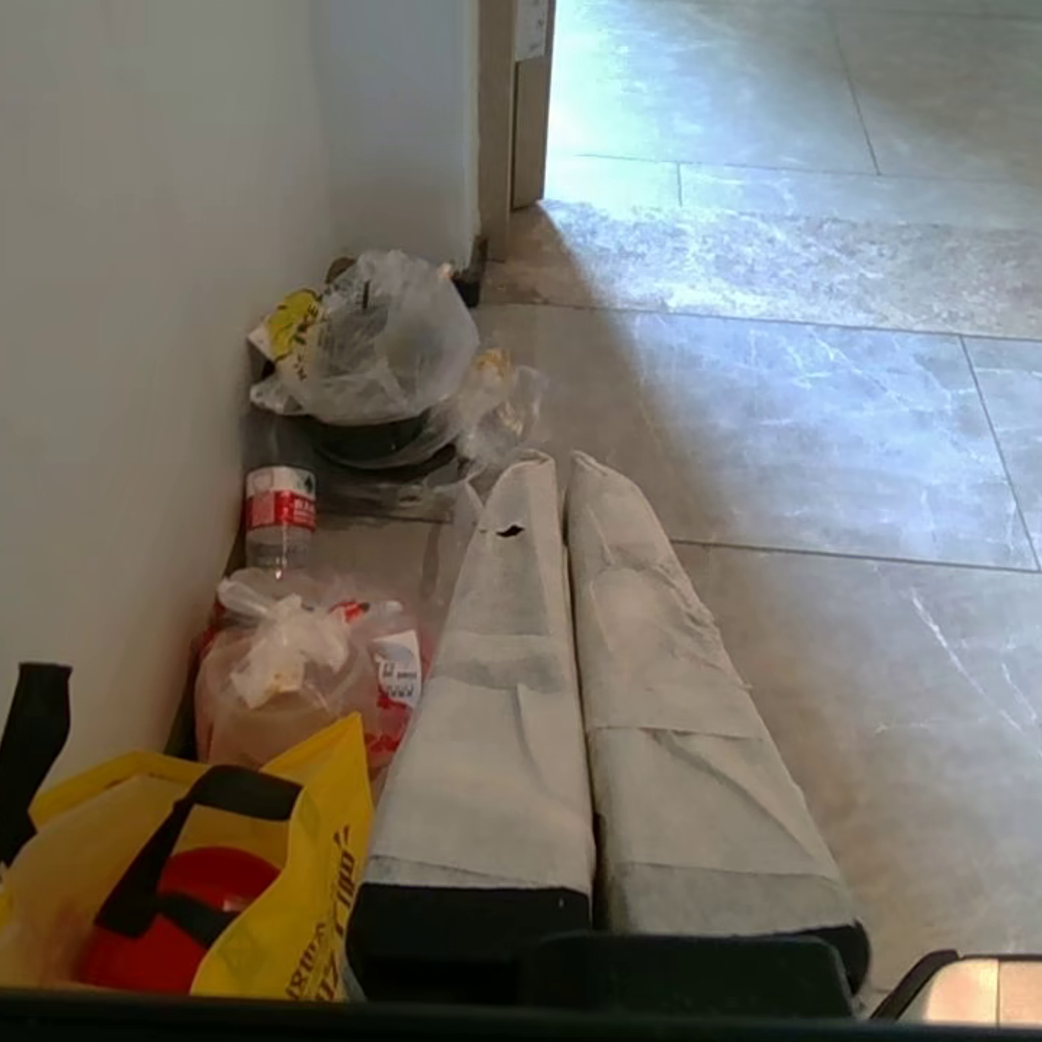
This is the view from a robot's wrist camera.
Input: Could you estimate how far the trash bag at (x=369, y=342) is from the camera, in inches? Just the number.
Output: 33.6
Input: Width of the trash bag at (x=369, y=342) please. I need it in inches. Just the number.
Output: 8.2
